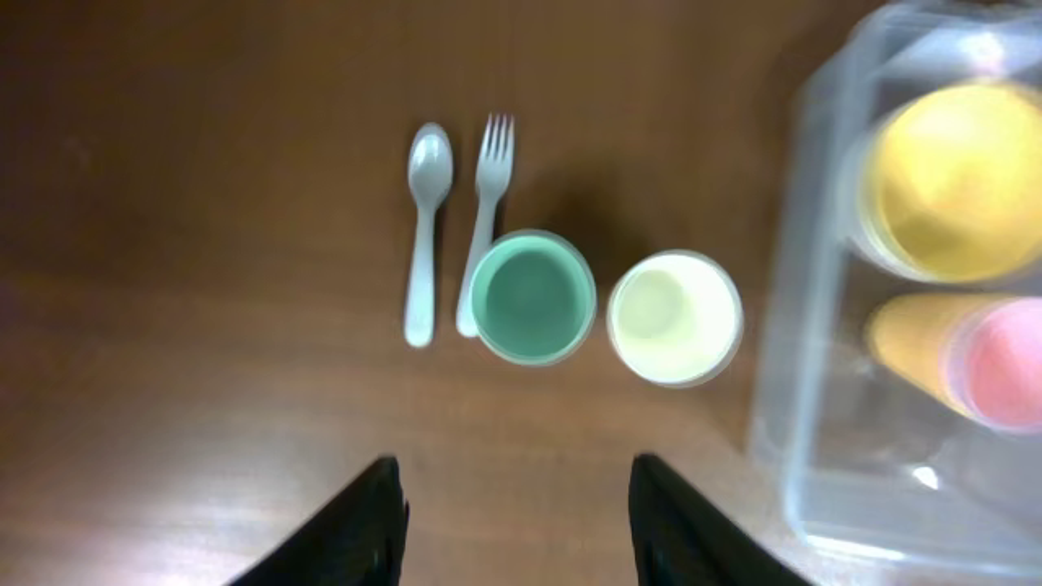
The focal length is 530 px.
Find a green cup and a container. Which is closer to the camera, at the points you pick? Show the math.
Green cup: at (533, 290), depth: about 34.5 cm
Container: at (909, 485), depth: about 40.7 cm
Compare the depths: 34.5 < 40.7
Answer: green cup
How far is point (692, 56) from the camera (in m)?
0.394
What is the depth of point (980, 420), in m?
0.292
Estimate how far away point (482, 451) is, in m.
0.417
